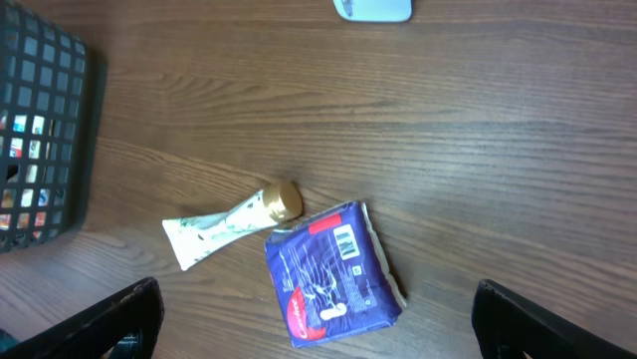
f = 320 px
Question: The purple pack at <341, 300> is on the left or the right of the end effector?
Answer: right

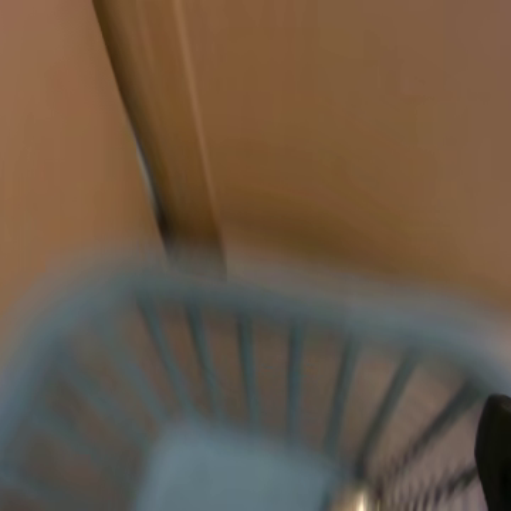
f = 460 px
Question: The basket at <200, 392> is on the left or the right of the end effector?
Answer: left

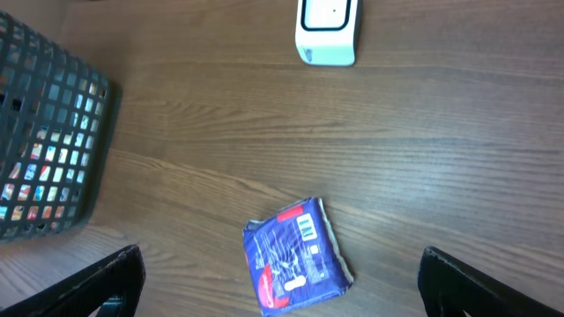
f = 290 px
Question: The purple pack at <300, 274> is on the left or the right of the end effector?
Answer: right

